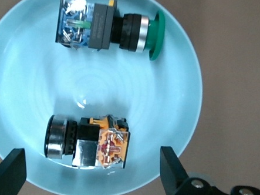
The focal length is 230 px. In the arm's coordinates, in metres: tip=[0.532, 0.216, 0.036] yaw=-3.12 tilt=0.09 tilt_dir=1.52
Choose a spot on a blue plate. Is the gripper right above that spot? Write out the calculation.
Blue plate: at (25, 93)
Going straight down, the gripper lands at: (96, 138)
Error right in the picture: about -0.064 m
Error up in the picture: about 0.032 m
Picture right, in the arm's axes = (cos(yaw), sin(yaw)) = (cos(-3.12), sin(-3.12)) = (-1.000, -0.022)
Picture up, in the arm's axes = (-sin(yaw), cos(yaw)) = (0.022, -1.000)
Move = error right * picture right + error up * picture up = -0.064 * (-1.000, -0.022) + 0.032 * (0.022, -1.000) = (0.065, -0.031) m
New position = tip + move = (0.532, 0.216) + (0.065, -0.031) = (0.597, 0.185) m
Distance to move = sqrt(0.065^2 + (-0.031)^2) = 0.072 m
Lined up (within 0.02 m)? 0.072 >= 0.02, so no
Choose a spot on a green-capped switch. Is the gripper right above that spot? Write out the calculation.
Green-capped switch: at (106, 29)
Going straight down, the gripper lands at: (96, 138)
Error right in the picture: about 0.011 m
Error up in the picture: about 0.087 m
Picture right, in the arm's axes = (cos(yaw), sin(yaw)) = (cos(-3.12), sin(-3.12)) = (-1.000, -0.022)
Picture up, in the arm's axes = (-sin(yaw), cos(yaw)) = (0.022, -1.000)
Move = error right * picture right + error up * picture up = 0.011 * (-1.000, -0.022) + 0.087 * (0.022, -1.000) = (-0.009, -0.087) m
New position = tip + move = (0.532, 0.216) + (-0.009, -0.087) = (0.523, 0.129) m
Distance to move = sqrt((-0.009)^2 + (-0.087)^2) = 0.087 m
Lined up (within 0.02 m)? 0.087 >= 0.02, so no
